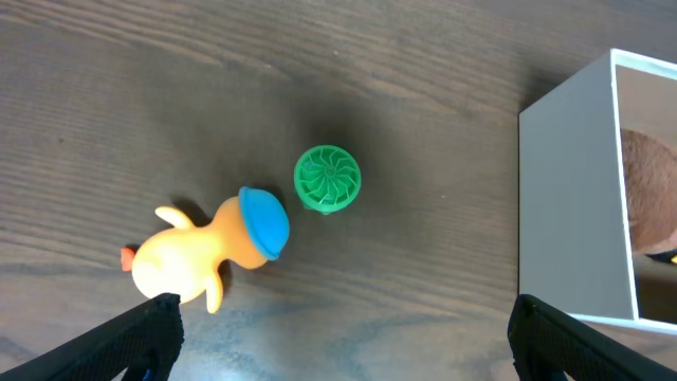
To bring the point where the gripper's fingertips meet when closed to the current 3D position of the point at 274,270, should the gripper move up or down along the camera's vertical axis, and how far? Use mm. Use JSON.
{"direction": "down", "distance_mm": 27}

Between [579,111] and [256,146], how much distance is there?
0.833 ft

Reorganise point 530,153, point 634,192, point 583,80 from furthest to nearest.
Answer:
point 530,153, point 583,80, point 634,192

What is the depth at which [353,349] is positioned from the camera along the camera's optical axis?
0.847ft

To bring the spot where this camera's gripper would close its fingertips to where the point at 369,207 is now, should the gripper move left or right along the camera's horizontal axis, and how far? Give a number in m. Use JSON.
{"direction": "right", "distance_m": 0.025}

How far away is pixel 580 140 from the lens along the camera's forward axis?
0.252 m

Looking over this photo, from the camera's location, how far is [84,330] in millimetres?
232

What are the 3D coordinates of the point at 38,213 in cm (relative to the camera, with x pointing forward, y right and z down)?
(24.6, -21.8, 1.6)

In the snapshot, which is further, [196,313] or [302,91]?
[302,91]

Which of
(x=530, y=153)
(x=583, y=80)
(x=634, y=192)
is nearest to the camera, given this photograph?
(x=634, y=192)

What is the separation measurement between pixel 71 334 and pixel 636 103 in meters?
0.467

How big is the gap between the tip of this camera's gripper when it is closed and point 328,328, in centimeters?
17.8

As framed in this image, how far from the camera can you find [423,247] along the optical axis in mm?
288

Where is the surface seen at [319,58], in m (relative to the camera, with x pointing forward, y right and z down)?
(0.317, -0.019, -0.122)

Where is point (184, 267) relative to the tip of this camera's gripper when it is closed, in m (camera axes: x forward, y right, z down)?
(0.118, -0.096, 0.014)

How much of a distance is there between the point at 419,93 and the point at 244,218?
0.204 metres

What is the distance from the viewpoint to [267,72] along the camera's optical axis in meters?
0.304

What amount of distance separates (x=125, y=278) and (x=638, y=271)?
43.5cm

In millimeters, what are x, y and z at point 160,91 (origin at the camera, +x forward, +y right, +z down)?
(284, -150, -83)

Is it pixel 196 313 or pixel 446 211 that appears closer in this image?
pixel 196 313

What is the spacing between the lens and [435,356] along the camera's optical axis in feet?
0.876

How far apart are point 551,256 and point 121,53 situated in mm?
384

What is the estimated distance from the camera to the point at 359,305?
0.267 m

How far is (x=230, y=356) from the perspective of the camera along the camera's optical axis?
243 mm

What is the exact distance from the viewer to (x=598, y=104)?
0.241 meters

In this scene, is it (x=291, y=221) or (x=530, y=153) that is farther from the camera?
(x=530, y=153)

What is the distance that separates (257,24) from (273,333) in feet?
0.877
